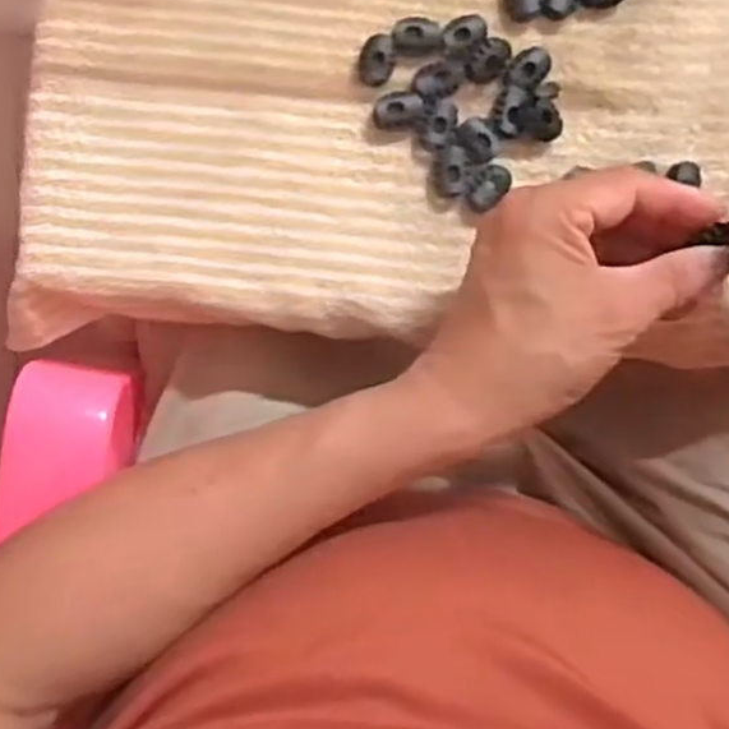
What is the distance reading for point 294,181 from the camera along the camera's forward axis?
0.417 meters

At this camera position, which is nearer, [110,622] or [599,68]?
[110,622]

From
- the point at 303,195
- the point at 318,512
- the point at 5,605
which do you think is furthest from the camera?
the point at 303,195

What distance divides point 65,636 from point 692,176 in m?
0.343

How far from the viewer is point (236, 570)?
1.197 ft

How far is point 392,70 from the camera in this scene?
1.381 ft

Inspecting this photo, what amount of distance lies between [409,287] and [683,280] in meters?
0.118

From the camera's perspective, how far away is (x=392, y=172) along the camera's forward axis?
424mm

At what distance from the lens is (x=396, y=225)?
42.4cm

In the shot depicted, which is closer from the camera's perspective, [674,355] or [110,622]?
[110,622]

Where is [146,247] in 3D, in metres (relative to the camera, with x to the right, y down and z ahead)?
(-0.100, -0.054, 0.406)

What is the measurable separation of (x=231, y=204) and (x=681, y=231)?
0.191 m

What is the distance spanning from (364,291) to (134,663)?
0.624 ft

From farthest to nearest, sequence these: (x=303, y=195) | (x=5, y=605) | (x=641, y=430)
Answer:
(x=641, y=430) → (x=303, y=195) → (x=5, y=605)

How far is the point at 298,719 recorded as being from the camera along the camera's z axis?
1.006 ft

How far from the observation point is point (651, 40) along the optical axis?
0.445 meters

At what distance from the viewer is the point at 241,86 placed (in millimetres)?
417

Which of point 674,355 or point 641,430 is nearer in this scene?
point 674,355

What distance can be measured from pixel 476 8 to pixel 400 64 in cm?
4.6

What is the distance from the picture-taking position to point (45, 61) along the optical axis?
1.317 ft

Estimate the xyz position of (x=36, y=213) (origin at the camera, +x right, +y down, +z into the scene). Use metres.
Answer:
(-0.150, -0.069, 0.400)

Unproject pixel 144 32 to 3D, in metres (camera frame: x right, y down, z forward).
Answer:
(-0.102, -0.154, 0.410)

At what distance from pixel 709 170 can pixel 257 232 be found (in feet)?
0.709
